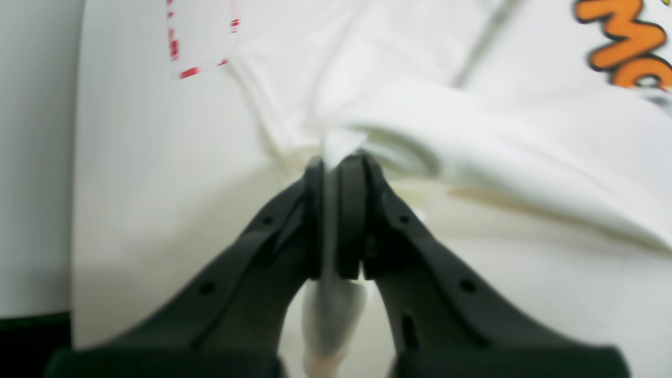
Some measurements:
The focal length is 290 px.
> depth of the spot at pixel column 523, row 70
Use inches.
~8 in
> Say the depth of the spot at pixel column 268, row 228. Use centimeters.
~8 cm
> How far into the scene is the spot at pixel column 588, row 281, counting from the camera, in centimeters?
~16 cm
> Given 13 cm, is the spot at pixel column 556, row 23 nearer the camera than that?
No
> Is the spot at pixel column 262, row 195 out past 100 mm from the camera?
Yes
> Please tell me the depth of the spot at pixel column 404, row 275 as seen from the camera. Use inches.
~3 in
